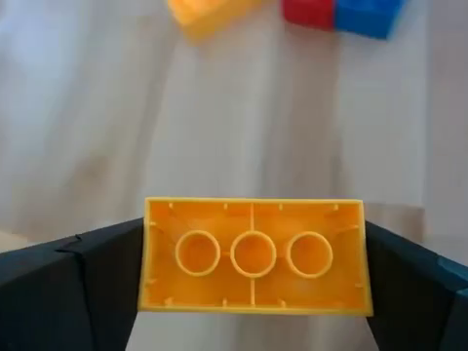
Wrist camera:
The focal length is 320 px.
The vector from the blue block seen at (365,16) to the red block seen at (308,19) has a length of 3.2 centimetres.
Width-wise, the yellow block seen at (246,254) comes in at 3.1 centimetres.
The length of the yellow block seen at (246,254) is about 6.4 centimetres.
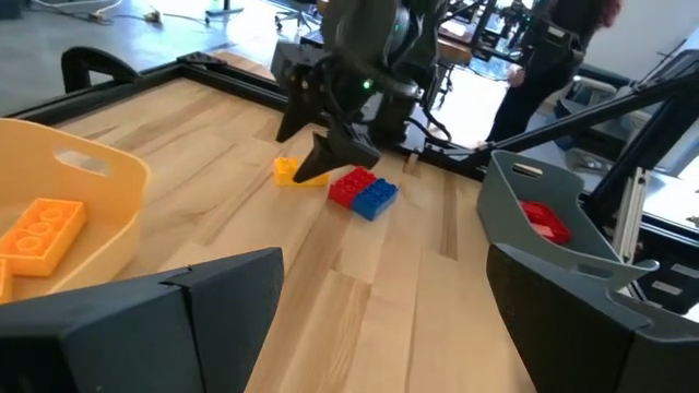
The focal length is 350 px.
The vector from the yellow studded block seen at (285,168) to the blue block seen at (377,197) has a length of 11.5 centimetres.
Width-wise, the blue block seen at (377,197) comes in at 3.4 centimetres.
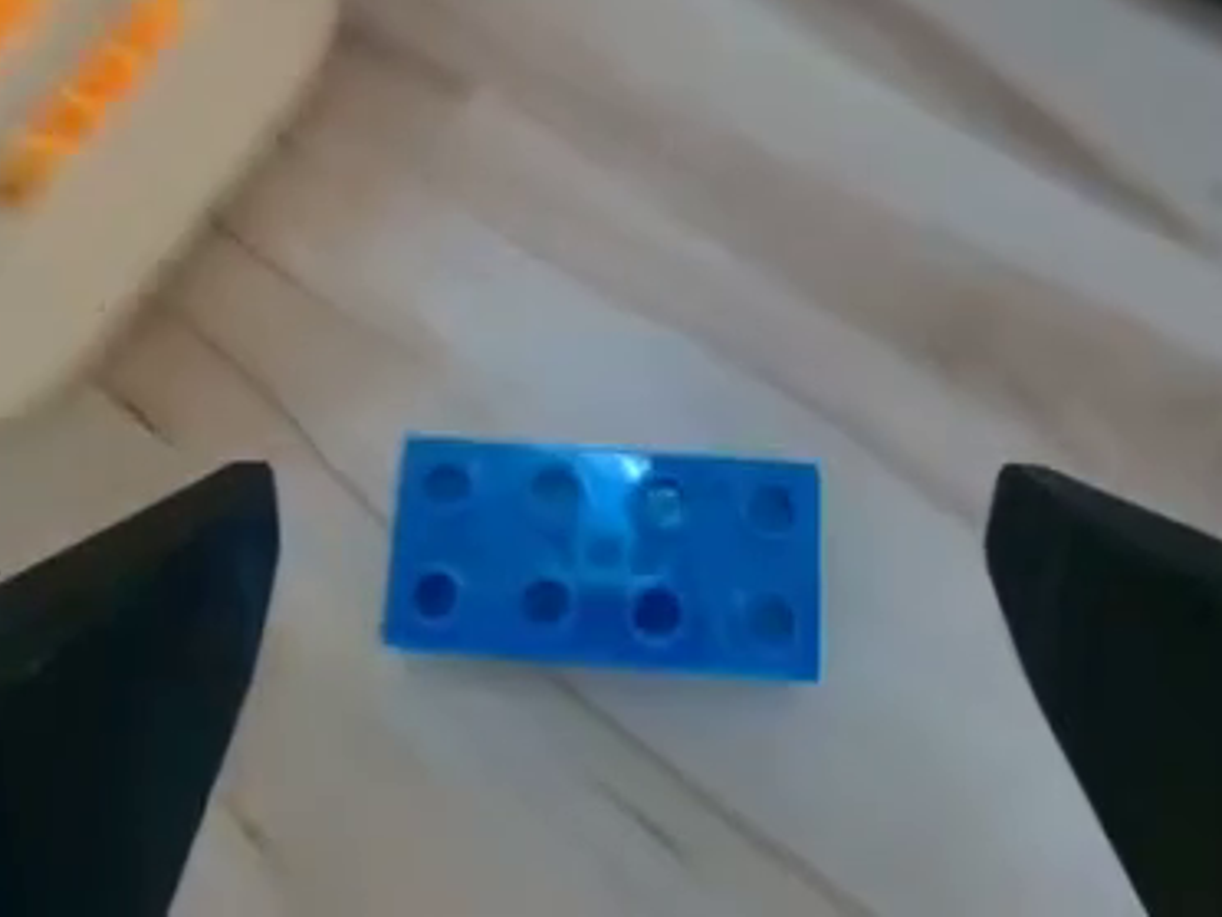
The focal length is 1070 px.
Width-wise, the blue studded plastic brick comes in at 3.1 centimetres.
